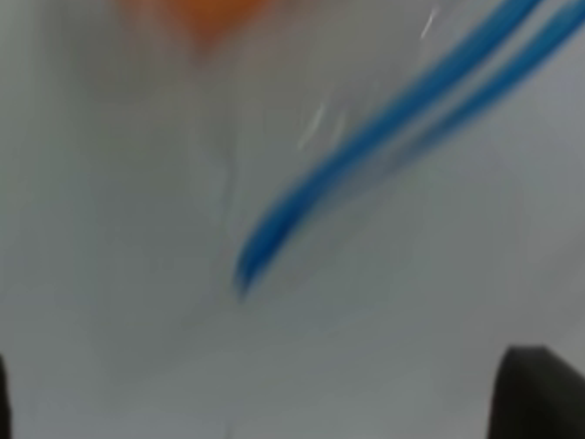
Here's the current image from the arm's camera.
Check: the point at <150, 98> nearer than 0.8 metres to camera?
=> yes
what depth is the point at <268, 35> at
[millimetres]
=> 399
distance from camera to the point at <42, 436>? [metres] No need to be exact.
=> 0.39
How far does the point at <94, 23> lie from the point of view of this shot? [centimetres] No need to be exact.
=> 44
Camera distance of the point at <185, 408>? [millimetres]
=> 367
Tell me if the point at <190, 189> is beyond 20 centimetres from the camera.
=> yes
